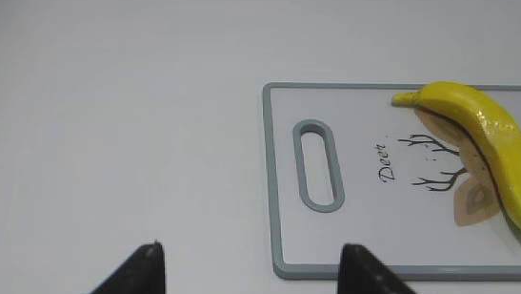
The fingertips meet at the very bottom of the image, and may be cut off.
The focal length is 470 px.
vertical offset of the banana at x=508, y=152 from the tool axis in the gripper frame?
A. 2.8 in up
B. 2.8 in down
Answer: B.
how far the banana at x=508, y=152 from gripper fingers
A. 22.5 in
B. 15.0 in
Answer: B.
